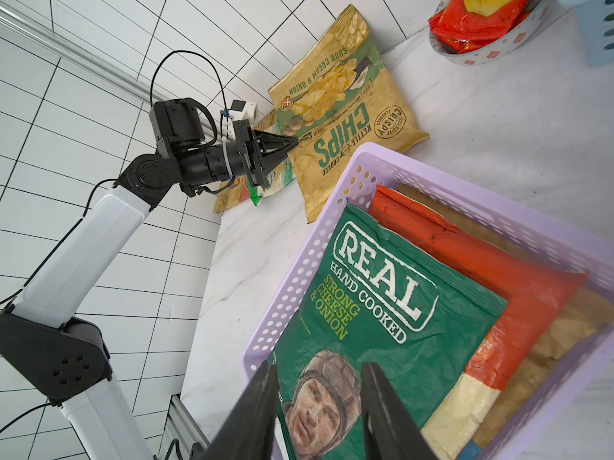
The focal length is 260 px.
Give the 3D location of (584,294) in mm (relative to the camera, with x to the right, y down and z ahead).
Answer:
(195, 43, 172)

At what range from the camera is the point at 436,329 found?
0.214m

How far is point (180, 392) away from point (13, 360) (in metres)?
0.542

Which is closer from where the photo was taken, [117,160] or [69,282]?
[69,282]

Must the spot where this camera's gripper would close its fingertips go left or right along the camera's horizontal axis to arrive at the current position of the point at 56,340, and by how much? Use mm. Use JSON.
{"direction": "left", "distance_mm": 296}

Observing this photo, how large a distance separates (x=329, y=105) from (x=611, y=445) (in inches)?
19.37

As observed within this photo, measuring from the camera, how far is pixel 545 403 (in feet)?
0.475

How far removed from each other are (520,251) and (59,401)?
529mm

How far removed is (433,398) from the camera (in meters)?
0.206

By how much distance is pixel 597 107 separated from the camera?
21.4 centimetres

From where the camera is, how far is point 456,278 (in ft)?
0.666

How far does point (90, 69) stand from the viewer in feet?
2.128

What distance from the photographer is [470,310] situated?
19.4cm

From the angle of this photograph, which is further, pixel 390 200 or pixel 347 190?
pixel 347 190

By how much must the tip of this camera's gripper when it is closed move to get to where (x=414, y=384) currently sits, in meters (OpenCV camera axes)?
(0.088, 0.074, 0.123)

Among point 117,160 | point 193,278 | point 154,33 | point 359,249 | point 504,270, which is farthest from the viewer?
point 193,278

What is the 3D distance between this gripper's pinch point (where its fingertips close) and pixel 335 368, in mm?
204

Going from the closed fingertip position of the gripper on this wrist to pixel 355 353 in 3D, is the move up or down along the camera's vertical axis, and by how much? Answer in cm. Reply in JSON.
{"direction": "down", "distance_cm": 6.8}

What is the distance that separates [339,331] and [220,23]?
546 mm

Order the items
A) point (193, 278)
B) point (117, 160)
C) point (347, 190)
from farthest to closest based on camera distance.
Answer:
point (193, 278), point (117, 160), point (347, 190)

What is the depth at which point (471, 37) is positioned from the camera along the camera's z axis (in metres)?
0.266

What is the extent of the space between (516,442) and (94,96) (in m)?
0.934

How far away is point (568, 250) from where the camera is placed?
0.155 m

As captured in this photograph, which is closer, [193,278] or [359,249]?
[359,249]

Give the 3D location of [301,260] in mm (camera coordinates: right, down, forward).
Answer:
(-6, 38, 345)

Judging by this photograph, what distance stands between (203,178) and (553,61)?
0.447 m

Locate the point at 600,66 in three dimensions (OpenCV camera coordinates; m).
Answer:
(0.263, -0.137, 0.218)
